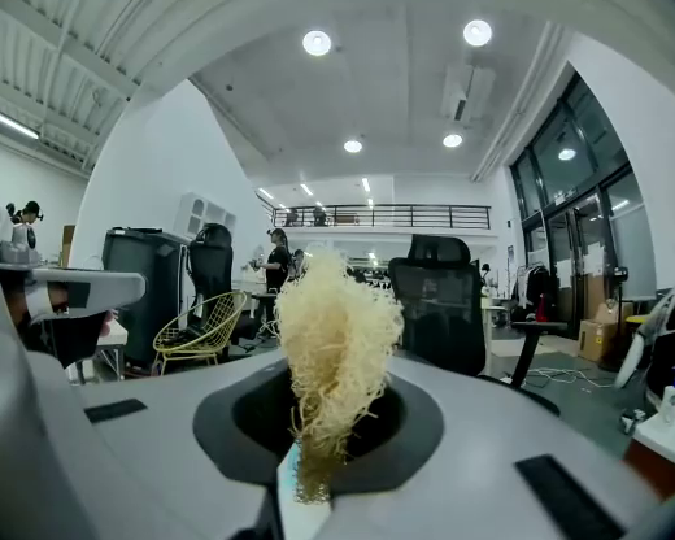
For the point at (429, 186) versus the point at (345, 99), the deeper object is the point at (429, 186).
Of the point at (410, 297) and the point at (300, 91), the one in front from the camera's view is the point at (410, 297).
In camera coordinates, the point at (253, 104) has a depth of 426 cm.
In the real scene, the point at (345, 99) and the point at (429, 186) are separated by 368 cm, point to point.
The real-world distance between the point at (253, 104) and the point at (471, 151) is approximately 684 cm.
